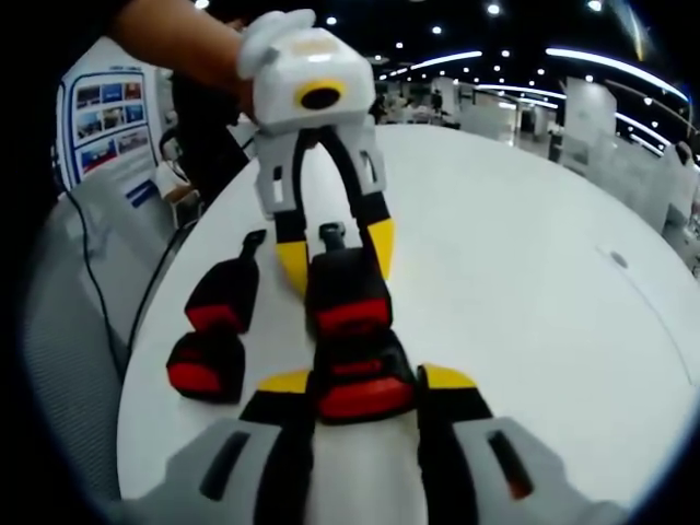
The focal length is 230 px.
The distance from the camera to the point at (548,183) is 38 centimeters.
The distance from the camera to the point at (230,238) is 27 centimeters.
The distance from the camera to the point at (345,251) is 18 centimeters.
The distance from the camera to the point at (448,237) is 23 centimeters.
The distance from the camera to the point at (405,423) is 10 centimeters.
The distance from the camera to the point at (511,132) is 382 centimeters.
